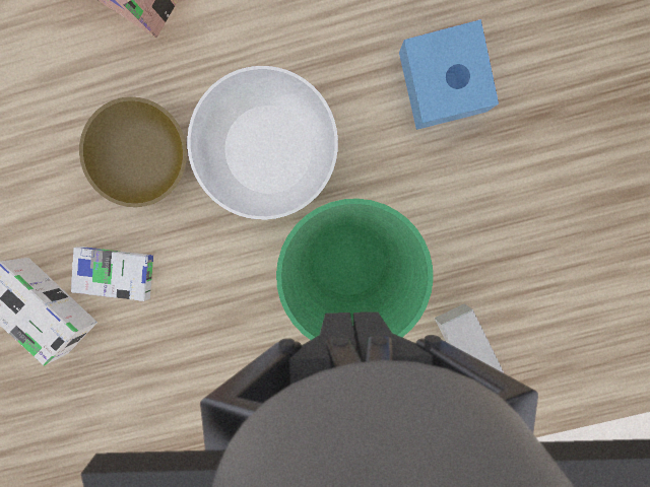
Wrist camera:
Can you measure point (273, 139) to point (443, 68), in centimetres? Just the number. 13.5
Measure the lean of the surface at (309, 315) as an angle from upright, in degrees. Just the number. 9
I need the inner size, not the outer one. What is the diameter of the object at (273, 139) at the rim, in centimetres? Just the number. 10.4
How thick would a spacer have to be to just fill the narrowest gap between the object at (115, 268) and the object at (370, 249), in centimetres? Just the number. 12.5
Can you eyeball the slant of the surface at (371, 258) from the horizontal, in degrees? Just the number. 0
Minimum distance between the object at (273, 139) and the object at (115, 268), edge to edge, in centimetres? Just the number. 7.5
